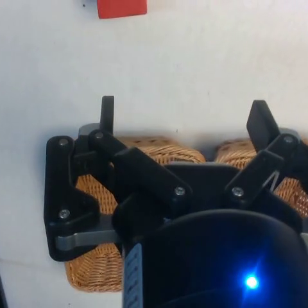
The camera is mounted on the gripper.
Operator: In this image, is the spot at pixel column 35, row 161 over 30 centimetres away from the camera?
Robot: Yes
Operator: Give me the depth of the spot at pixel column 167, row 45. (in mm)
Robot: 466
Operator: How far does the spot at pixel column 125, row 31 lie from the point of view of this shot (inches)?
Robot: 17.7
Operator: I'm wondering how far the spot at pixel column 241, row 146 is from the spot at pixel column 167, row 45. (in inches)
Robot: 7.0
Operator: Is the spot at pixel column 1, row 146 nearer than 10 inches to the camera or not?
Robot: No
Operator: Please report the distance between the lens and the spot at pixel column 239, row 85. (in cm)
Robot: 51.0
